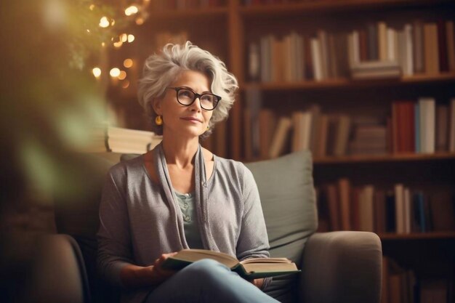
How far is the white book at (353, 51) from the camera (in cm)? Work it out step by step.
Opposite edges: (352, 31), (354, 64)
Actual size ≈ 18.6 cm
Size in the image = sqrt((354 - 352)^2 + (64 - 31)^2) = 33 px
Focal length ≈ 570 px
Depth = focal length * actual size / size in the image = 570 * 18.6 / 33 = 321.3 cm
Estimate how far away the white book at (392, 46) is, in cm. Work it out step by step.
Opposite edges: (391, 28), (392, 60)
Actual size ≈ 17.9 cm
Size in the image = sqrt((392 - 391)^2 + (60 - 28)^2) = 32 px
Depth = focal length * actual size / size in the image = 570 * 17.9 / 32 = 318.8 cm
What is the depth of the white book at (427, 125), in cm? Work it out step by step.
Opposite edges: (426, 98), (426, 153)
Actual size ≈ 30.2 cm
Size in the image = 153 - 98 = 55 px
Depth = focal length * actual size / size in the image = 570 * 30.2 / 55 = 313.0 cm
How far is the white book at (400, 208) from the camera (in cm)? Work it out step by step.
Opposite edges: (399, 184), (400, 234)
Actual size ≈ 27.6 cm
Size in the image = sqrt((400 - 399)^2 + (234 - 184)^2) = 50 px
Depth = focal length * actual size / size in the image = 570 * 27.6 / 50 = 314.6 cm
